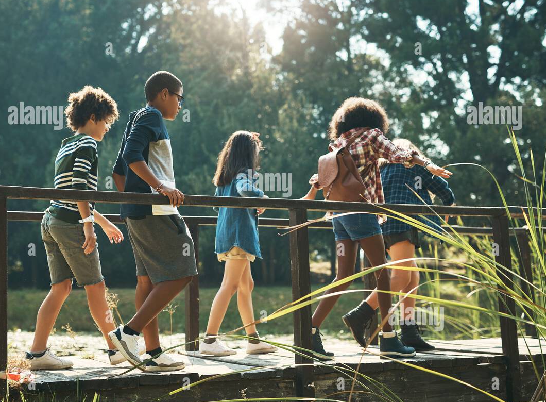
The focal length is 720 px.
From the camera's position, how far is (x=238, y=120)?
21.4 meters

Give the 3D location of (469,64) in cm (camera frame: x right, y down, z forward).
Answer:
(561, -391, 2060)

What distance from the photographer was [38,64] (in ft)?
81.7

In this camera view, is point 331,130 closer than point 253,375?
No

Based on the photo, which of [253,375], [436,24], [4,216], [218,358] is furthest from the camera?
[436,24]

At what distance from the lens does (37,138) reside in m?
24.0

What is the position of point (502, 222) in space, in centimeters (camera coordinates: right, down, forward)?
(150, 14, 470)

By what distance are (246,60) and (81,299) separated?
32.1ft

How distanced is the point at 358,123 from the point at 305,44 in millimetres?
19160

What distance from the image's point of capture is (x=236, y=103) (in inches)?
891

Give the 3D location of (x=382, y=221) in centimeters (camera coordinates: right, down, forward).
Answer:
(68, 13, 447)

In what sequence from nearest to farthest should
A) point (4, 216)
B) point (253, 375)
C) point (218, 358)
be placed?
point (4, 216) → point (253, 375) → point (218, 358)

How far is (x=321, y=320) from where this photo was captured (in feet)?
13.7

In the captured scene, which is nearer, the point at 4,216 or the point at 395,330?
the point at 4,216

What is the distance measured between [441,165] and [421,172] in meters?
14.0

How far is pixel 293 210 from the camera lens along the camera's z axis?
157 inches

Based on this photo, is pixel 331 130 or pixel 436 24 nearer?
pixel 331 130

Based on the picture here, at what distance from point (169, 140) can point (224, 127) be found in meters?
17.7

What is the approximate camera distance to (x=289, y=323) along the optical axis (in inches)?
686

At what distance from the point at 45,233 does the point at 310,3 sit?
20833mm

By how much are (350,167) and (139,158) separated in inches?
56.6

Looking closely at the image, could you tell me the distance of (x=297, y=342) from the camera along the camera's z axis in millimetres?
3828

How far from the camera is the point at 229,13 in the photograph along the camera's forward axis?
78.1 ft
